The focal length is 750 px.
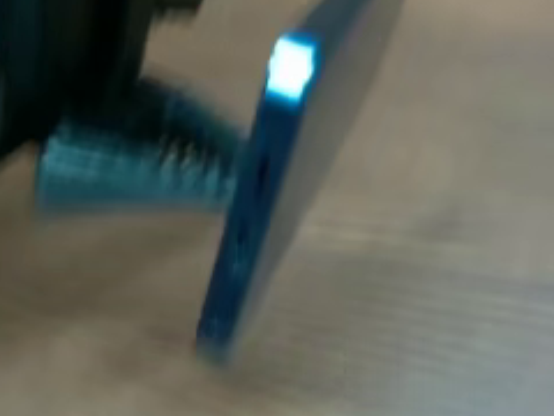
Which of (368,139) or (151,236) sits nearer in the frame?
(151,236)

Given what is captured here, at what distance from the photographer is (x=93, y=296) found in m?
0.396

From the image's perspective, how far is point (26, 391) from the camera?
14.36 inches

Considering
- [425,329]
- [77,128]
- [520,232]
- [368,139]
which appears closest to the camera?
[77,128]

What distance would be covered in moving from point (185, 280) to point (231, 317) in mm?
250

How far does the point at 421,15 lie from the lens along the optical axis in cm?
52.3

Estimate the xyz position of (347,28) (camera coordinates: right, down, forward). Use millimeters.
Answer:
(13, -33, 139)

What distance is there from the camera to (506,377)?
1.173 ft

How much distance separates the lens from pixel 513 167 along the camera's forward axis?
1.423ft

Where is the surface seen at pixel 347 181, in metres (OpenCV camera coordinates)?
(0.039, -0.016, 0.435)

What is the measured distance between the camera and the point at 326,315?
38.2 centimetres

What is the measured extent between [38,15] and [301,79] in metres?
0.091

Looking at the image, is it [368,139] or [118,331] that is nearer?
[118,331]

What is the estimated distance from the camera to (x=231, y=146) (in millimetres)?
233

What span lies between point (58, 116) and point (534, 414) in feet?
0.814

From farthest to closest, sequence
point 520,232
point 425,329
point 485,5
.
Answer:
1. point 485,5
2. point 520,232
3. point 425,329

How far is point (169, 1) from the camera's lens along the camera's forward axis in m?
0.237

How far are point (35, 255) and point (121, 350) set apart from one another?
84 millimetres

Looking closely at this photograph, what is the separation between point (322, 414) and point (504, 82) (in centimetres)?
24.4

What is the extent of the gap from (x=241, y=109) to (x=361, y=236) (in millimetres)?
124

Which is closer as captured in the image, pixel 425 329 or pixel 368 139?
pixel 425 329

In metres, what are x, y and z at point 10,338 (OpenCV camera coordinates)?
(-0.139, 0.068, 0.383)

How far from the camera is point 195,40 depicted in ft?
1.725
